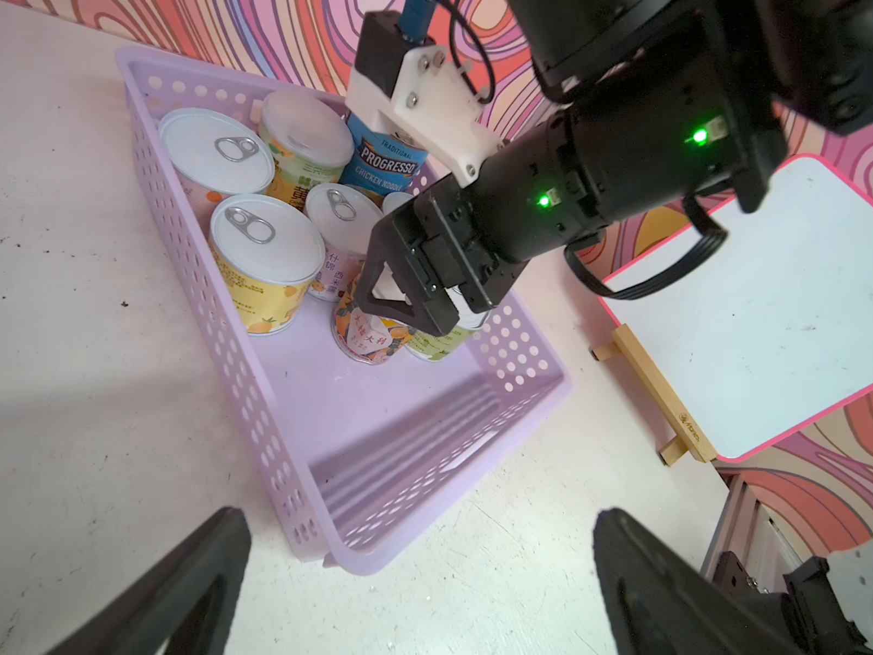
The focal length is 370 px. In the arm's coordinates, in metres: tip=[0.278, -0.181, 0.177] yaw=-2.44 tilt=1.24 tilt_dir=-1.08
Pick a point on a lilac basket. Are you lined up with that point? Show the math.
Lilac basket: at (377, 432)
Spot straight below the gripper: (264, 595)
Error right in the image ~ 0.059 m
Error up in the image ~ 0.101 m
Image right, in the arm's axes = (cos(yaw), sin(yaw)) = (cos(-2.44), sin(-2.44)) = (-0.764, -0.645)
Image up, in the arm's axes = (-sin(yaw), cos(yaw)) = (0.645, -0.764)
Move = error right * image right + error up * image up = 0.059 * (-0.764, -0.645) + 0.101 * (0.645, -0.764) = (0.020, -0.115) m
Goal = tip + move = (0.278, -0.181) + (0.020, -0.115) = (0.298, -0.296) m
Length of the move = sqrt(0.020**2 + (-0.115)**2) = 0.117 m
Lined up (within 0.02 m)? 0.117 >= 0.02, so no
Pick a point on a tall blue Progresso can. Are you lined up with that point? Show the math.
Tall blue Progresso can: at (385, 160)
Spot straight below the gripper: (264, 595)
Error right in the image ~ 0.004 m
Error up in the image ~ 0.293 m
Image right, in the arm's axes = (cos(yaw), sin(yaw)) = (cos(-2.44), sin(-2.44)) = (-0.764, -0.645)
Image up, in the arm's axes = (-sin(yaw), cos(yaw)) = (0.645, -0.764)
Move = error right * image right + error up * image up = 0.004 * (-0.764, -0.645) + 0.293 * (0.645, -0.764) = (0.186, -0.226) m
Goal = tip + move = (0.278, -0.181) + (0.186, -0.226) = (0.464, -0.407) m
Length of the move = sqrt(0.186**2 + (-0.226)**2) = 0.293 m
Lined up (within 0.02 m)? 0.293 >= 0.02, so no
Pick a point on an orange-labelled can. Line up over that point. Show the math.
Orange-labelled can: at (371, 340)
Spot straight below the gripper: (264, 595)
Error right in the image ~ 0.033 m
Error up in the image ~ 0.153 m
Image right, in the arm's axes = (cos(yaw), sin(yaw)) = (cos(-2.44), sin(-2.44)) = (-0.764, -0.645)
Image up, in the arm's axes = (-sin(yaw), cos(yaw)) = (0.645, -0.764)
Move = error right * image right + error up * image up = 0.033 * (-0.764, -0.645) + 0.153 * (0.645, -0.764) = (0.073, -0.138) m
Goal = tip + move = (0.278, -0.181) + (0.073, -0.138) = (0.351, -0.319) m
Length of the move = sqrt(0.073**2 + (-0.138)**2) = 0.156 m
Lined up already (within 0.02 m)? 0.156 >= 0.02, so no
